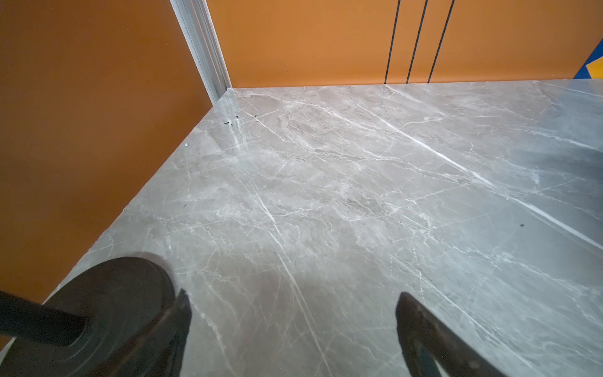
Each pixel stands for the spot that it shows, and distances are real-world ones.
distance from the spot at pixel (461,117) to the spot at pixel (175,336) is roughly 36.0 centimetres
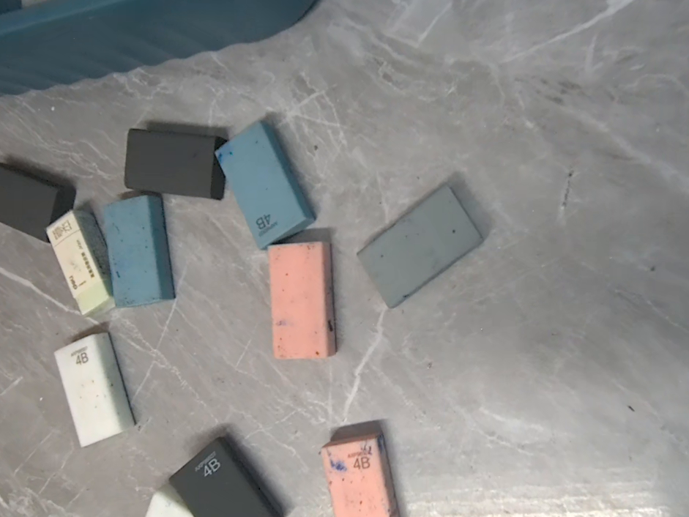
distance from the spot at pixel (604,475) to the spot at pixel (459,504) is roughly 5.7 centimetres
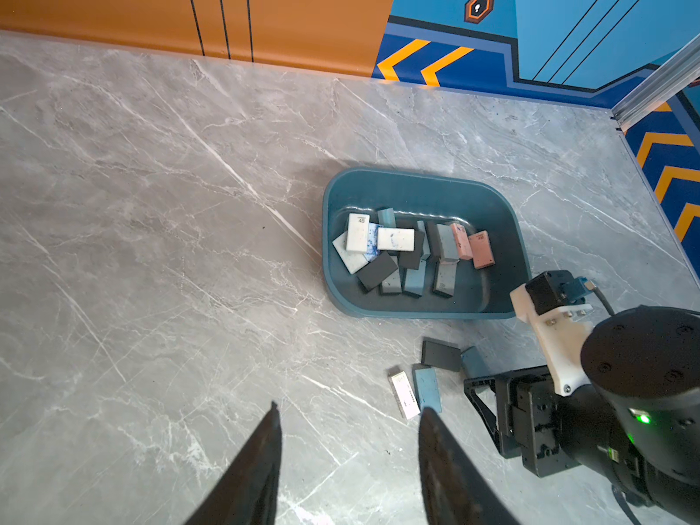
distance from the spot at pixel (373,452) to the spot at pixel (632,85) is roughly 84.6 centimetres
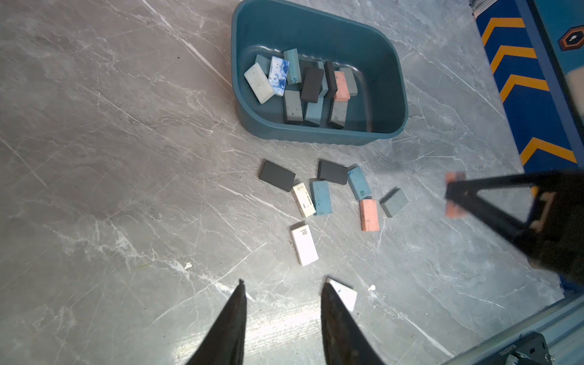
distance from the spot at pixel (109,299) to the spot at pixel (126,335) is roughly 3.7 centimetres
